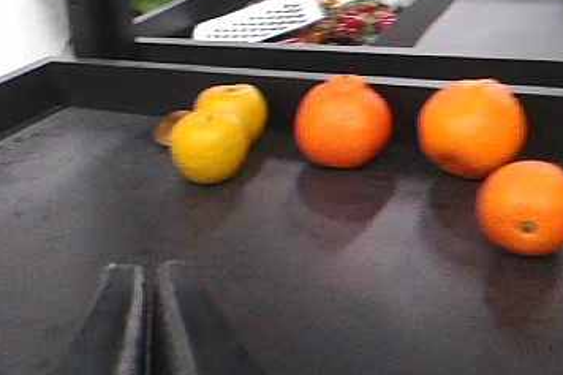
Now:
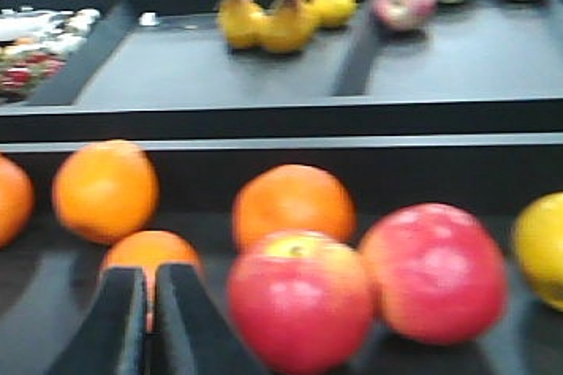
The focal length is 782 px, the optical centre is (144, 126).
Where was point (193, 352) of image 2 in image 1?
on the gripper
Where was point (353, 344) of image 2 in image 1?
out of view
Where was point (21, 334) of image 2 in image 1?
[390, 238]
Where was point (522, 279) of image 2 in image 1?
out of view
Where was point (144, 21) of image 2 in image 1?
out of view
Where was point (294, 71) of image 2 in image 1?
out of view
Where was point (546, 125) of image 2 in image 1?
out of view
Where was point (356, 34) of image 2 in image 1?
out of view
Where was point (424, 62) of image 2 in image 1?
out of view
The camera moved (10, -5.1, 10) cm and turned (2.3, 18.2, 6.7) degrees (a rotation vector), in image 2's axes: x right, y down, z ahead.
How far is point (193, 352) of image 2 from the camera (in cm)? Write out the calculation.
Match in image 1: it moves with the camera, so can't triangulate
Estimated depth ≈ 9.0 cm
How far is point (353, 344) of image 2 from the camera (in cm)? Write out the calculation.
Match in image 1: out of view, so can't triangulate
Estimated depth ≈ 51.0 cm
